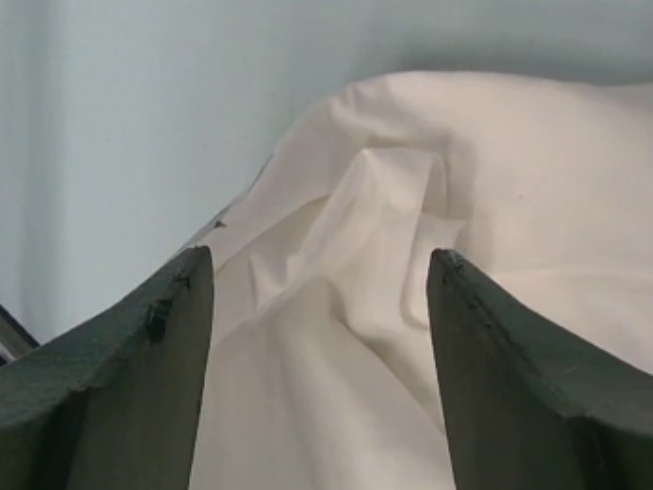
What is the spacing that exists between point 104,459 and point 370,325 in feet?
0.828

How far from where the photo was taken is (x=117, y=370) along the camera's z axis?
3.33 inches

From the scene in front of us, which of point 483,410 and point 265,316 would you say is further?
point 265,316

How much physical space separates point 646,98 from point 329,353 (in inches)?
6.57

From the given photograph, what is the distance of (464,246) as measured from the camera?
29.7cm

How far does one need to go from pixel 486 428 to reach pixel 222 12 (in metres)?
0.335

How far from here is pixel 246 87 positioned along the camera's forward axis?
387 millimetres

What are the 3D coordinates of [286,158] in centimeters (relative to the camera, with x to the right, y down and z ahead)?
(-1.6, -3.4, 28.4)

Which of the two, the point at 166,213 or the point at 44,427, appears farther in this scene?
the point at 166,213

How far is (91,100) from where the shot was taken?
49.3 cm

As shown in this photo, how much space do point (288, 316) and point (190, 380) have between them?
0.200 metres

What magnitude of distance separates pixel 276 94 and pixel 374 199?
0.106 meters

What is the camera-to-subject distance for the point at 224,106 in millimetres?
403

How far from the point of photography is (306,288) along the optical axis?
322mm

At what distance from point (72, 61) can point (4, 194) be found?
175mm

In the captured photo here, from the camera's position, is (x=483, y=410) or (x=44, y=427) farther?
(x=483, y=410)

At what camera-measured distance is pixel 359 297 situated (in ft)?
1.065

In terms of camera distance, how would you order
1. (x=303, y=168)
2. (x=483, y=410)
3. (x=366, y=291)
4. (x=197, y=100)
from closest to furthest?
(x=483, y=410) → (x=303, y=168) → (x=366, y=291) → (x=197, y=100)

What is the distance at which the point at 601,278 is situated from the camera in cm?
26.9

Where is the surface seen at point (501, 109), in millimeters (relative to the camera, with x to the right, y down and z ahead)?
(65, -50, 270)

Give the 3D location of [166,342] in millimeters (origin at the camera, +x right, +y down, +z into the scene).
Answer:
(-22, 13, 104)

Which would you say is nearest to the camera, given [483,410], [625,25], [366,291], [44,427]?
[44,427]

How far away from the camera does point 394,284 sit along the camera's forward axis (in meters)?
0.303
